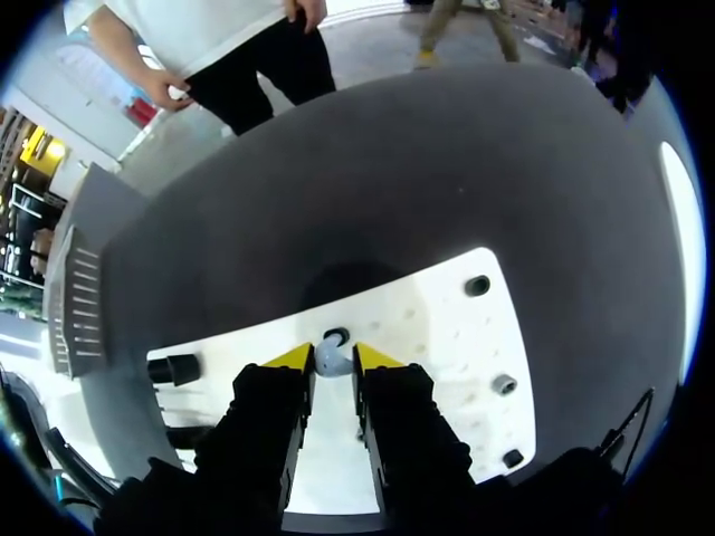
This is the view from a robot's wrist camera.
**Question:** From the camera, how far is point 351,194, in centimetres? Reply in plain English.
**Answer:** In this image, the depth of point 351,194 is roughly 15.1 cm.

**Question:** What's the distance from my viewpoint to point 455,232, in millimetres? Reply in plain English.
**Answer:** Along the camera's viewing axis, point 455,232 is 129 mm out.

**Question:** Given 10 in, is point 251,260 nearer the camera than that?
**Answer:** yes

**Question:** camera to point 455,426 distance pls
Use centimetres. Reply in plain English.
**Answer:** From the lens, point 455,426 is about 9.7 cm away.

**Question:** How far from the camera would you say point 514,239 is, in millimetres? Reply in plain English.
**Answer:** The camera sees point 514,239 at a depth of 118 mm.

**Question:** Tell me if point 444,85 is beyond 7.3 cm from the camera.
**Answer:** yes

